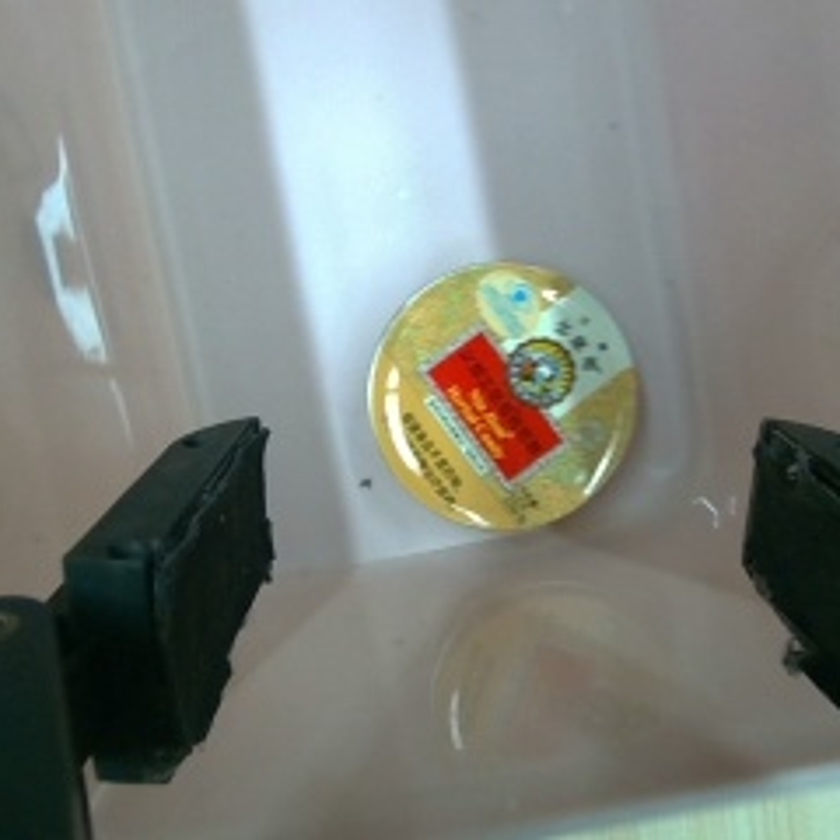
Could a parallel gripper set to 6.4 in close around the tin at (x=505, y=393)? yes
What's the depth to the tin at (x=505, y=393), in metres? about 0.196 m
